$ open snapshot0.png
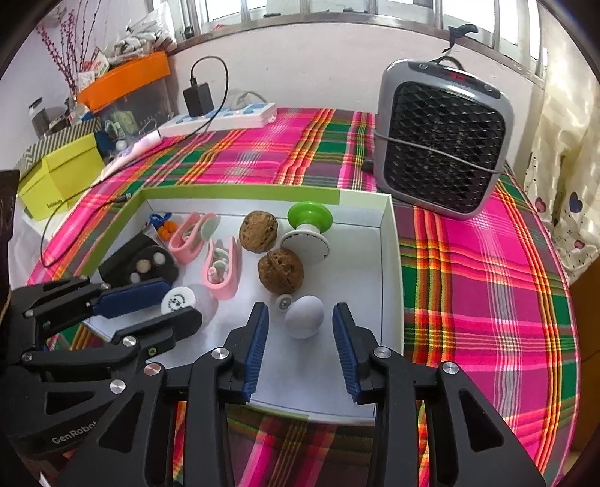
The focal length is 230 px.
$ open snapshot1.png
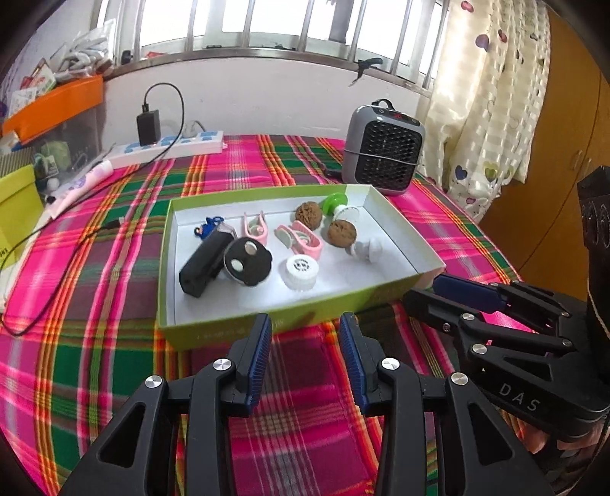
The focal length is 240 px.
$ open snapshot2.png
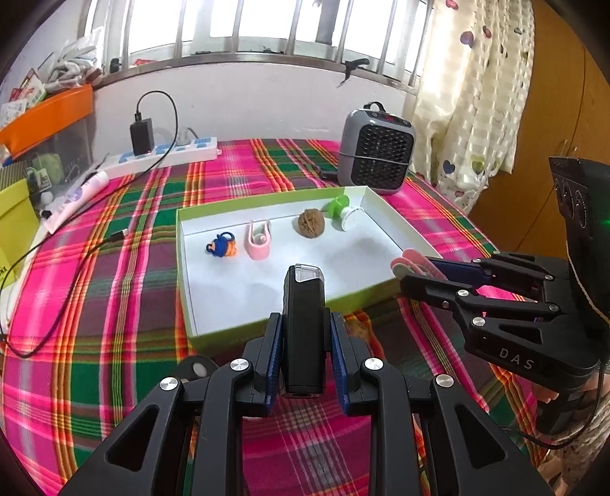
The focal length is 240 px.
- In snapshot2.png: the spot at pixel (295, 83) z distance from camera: 47.3 cm.
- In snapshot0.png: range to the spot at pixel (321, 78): 39.2 cm.
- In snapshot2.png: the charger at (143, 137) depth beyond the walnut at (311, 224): 6.6 cm.
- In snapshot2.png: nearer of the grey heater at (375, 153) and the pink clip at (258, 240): The pink clip.
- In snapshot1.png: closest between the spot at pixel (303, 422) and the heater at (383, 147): The spot at pixel (303, 422).
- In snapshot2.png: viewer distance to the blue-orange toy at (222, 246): 20.9 cm.
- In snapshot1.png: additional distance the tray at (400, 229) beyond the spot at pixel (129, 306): 9.4 cm.
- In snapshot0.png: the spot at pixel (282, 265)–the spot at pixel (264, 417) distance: 9.0 cm.
